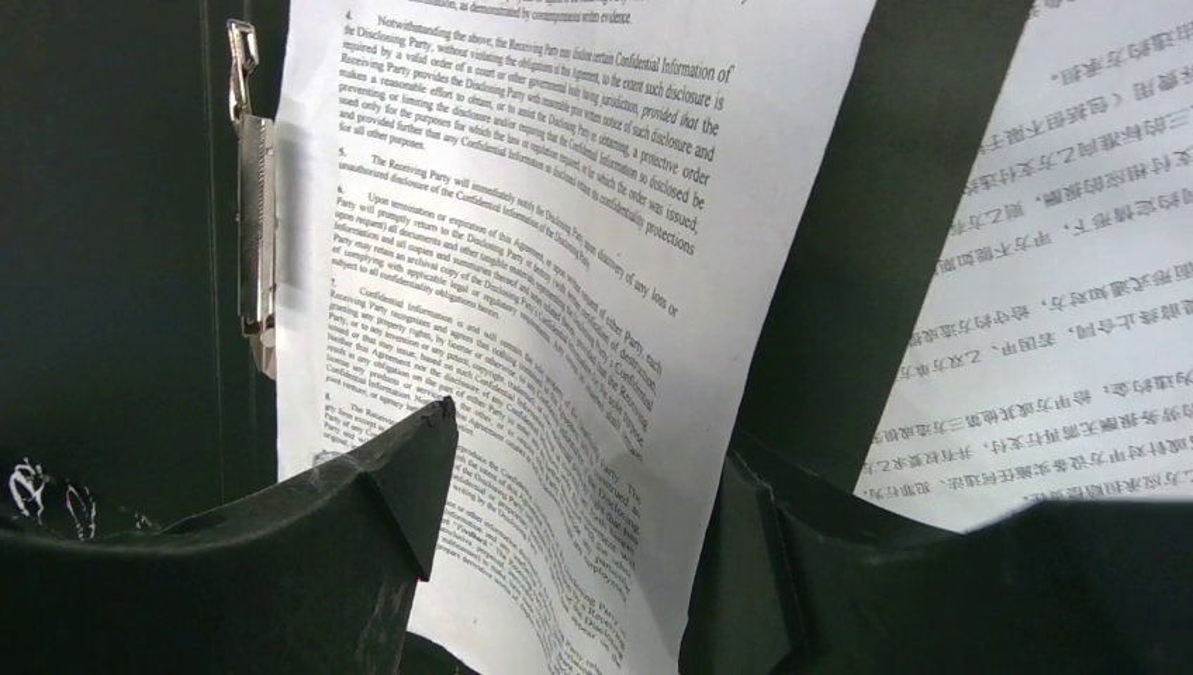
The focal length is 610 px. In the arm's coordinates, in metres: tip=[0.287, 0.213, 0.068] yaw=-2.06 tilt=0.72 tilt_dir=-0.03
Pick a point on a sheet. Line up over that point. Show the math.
Sheet: at (549, 155)
Where the gripper would land: (630, 362)
Error right in the picture ≈ -0.024 m
Error up in the picture ≈ 0.064 m
Picture right, in the arm's axes = (cos(yaw), sin(yaw)) = (cos(-2.06), sin(-2.06)) = (-0.470, -0.883)
Picture up, in the arm's axes = (-sin(yaw), cos(yaw)) = (0.883, -0.470)
Move = error right · picture right + error up · picture up = -0.024 · (-0.470, -0.883) + 0.064 · (0.883, -0.470) = (0.068, -0.009) m
New position = tip + move = (0.287, 0.213) + (0.068, -0.009) = (0.355, 0.204) m
Distance to move = √(0.068² + (-0.009)²) = 0.069 m
Lined up already (within 0.02 m)? 0.069 ≥ 0.02, so no
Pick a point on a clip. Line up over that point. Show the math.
Clip: at (255, 127)
Where the gripper would land: (630, 362)
Error right in the picture ≈ -0.131 m
Error up in the picture ≈ 0.076 m
Picture right, in the arm's axes = (cos(yaw), sin(yaw)) = (cos(-2.06), sin(-2.06)) = (-0.470, -0.883)
Picture up, in the arm's axes = (-sin(yaw), cos(yaw)) = (0.883, -0.470)
Move = error right · picture right + error up · picture up = -0.131 · (-0.470, -0.883) + 0.076 · (0.883, -0.470) = (0.129, 0.080) m
New position = tip + move = (0.287, 0.213) + (0.129, 0.080) = (0.416, 0.293) m
Distance to move = √(0.129² + 0.080²) = 0.152 m
Lined up already (within 0.02 m)? 0.152 ≥ 0.02, so no
